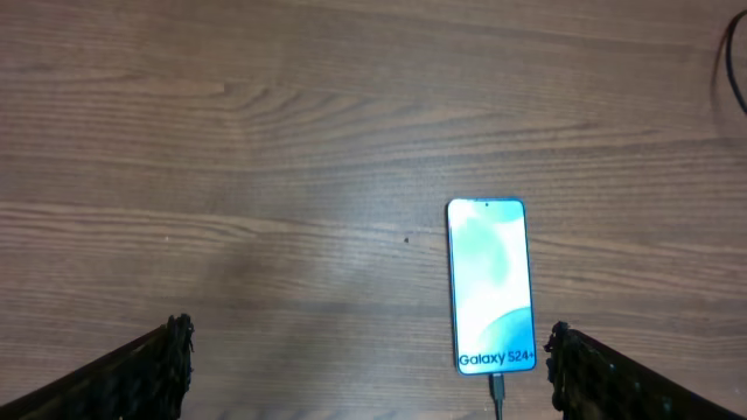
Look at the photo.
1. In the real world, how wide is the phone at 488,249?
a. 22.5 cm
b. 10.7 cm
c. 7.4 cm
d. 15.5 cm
c
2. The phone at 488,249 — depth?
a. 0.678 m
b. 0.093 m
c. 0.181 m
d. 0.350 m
d
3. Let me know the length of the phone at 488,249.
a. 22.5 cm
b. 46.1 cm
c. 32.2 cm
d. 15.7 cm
d
